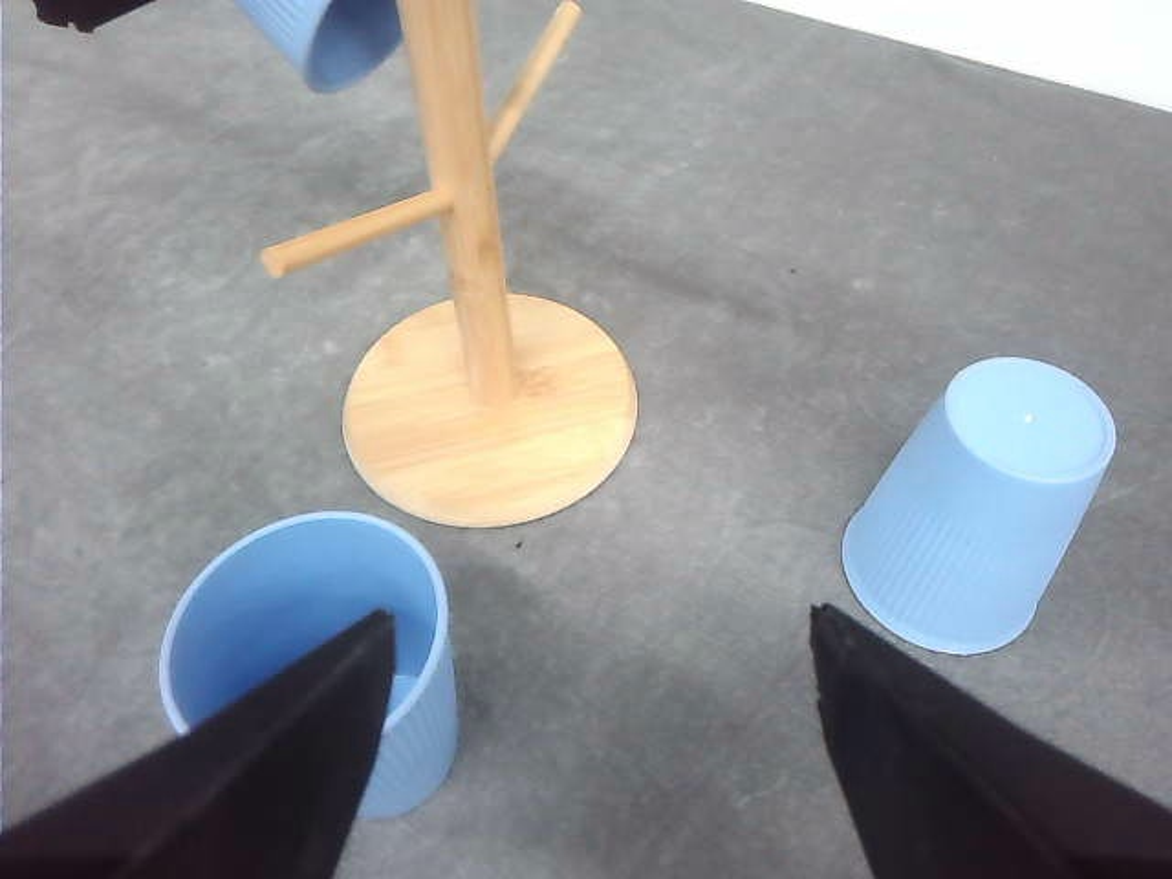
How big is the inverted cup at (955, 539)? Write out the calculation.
Real size ≈ 12.8 cm
Edge pixels: (906, 639), (1045, 362)
Size in pixels = √((1045 − 906)² + (639 − 362)²) = 310 px
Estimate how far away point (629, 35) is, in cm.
67.3
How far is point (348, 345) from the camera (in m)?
0.470
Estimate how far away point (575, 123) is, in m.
0.600
